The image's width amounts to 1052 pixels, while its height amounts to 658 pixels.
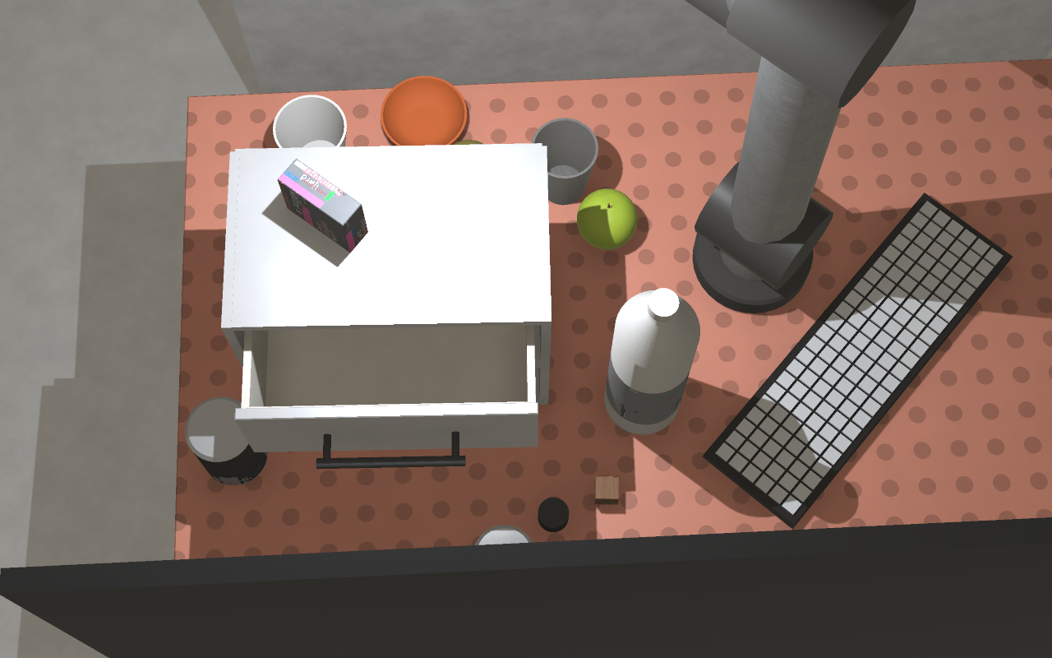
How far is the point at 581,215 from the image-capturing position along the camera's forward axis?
1842 mm

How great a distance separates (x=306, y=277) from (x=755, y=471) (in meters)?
0.564

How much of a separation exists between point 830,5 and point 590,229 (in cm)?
62.2

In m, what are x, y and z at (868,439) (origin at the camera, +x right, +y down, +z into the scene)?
(0.396, 0.128, 1.800)

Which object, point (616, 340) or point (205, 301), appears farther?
point (205, 301)

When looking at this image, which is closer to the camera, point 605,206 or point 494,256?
point 494,256

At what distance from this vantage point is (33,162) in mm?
2862

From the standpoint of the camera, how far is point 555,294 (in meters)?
1.863

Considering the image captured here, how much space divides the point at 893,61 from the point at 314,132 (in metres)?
1.186

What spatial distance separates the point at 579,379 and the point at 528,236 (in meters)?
0.289

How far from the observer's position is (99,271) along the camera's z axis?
2787 mm

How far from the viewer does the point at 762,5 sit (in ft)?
4.179

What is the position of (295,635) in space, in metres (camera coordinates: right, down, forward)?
(-0.211, 0.280, 1.425)

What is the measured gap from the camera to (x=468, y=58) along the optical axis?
2.590 metres

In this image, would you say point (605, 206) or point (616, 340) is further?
point (605, 206)

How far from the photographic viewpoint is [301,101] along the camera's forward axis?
1.857 meters

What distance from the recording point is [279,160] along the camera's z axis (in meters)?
1.618
